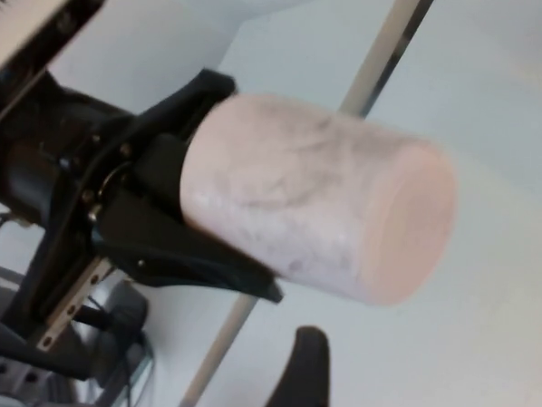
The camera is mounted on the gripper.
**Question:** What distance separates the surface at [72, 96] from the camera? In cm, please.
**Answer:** about 25.2 centimetres

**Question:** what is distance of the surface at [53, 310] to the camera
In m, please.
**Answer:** about 0.234 metres

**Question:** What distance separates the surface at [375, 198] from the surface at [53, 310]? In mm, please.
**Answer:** about 149 millimetres

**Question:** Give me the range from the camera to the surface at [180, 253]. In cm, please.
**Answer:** about 20.7 centimetres

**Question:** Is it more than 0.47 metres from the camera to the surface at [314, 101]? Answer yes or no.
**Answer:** yes

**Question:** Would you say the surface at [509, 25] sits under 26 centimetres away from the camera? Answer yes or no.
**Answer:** no

